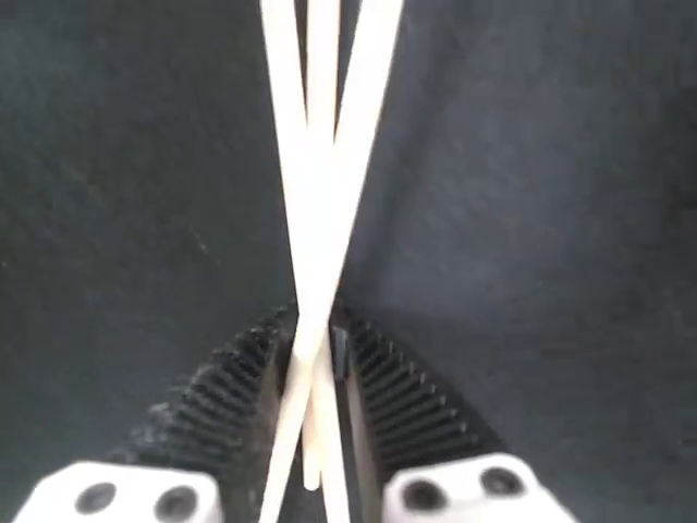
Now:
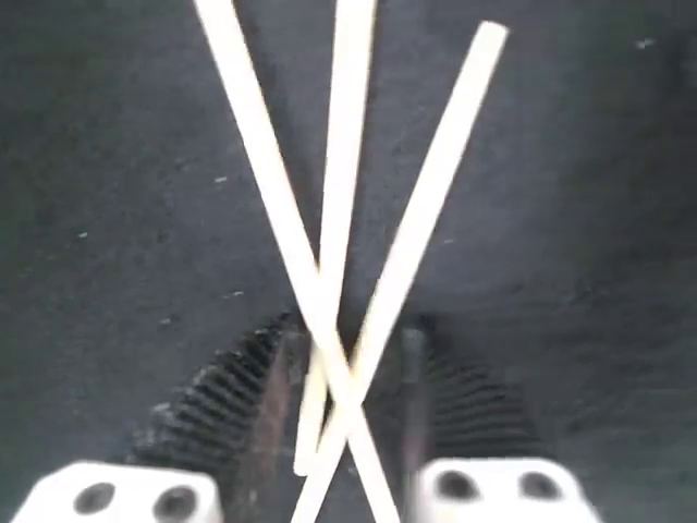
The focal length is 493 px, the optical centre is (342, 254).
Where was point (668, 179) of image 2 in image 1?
out of view
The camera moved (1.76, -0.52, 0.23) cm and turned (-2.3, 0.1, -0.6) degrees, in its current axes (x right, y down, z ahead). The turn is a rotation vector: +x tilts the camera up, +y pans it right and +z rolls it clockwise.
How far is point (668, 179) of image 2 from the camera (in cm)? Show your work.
In image 1: out of view, so can't triangulate
Depth by eye ≈ 10.2 cm
